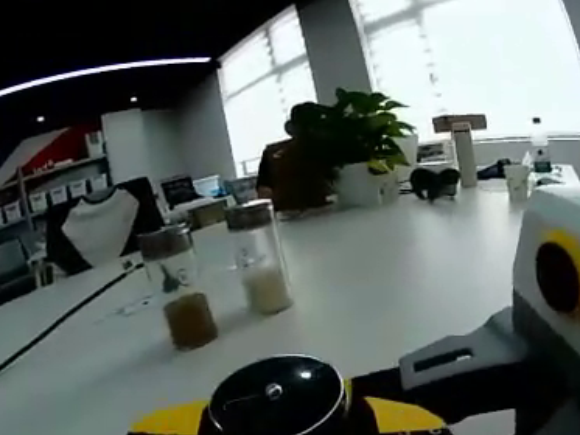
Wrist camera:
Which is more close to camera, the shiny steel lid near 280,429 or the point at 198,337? shiny steel lid near 280,429
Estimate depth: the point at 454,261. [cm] 39.3
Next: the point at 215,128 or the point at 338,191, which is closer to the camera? point at 338,191
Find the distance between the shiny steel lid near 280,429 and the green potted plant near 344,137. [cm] 91.6
